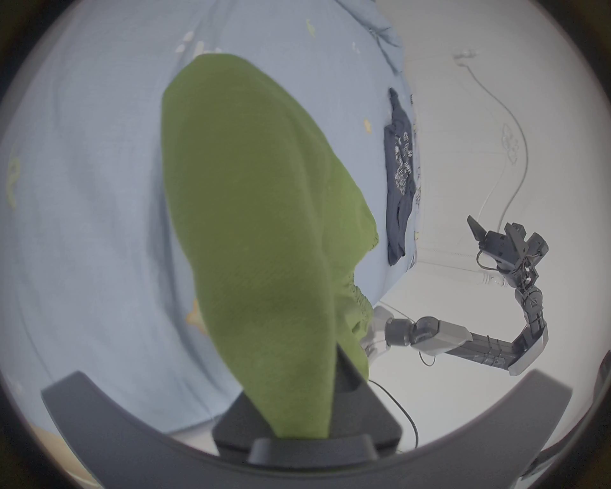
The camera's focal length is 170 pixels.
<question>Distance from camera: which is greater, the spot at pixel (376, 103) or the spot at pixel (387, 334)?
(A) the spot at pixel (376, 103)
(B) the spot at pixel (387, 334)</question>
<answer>(B) the spot at pixel (387, 334)</answer>
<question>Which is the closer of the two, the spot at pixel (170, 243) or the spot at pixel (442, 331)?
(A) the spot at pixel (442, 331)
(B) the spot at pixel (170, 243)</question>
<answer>(B) the spot at pixel (170, 243)</answer>
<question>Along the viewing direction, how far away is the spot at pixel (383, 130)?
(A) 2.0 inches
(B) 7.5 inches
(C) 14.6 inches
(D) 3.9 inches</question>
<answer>(C) 14.6 inches</answer>
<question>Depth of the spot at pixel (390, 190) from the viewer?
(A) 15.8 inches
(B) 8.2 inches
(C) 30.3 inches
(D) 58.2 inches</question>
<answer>(A) 15.8 inches</answer>
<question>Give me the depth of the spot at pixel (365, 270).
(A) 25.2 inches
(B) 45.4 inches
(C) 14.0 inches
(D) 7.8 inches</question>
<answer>(C) 14.0 inches</answer>
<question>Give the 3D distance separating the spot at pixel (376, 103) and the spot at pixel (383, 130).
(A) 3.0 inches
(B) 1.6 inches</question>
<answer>(A) 3.0 inches</answer>
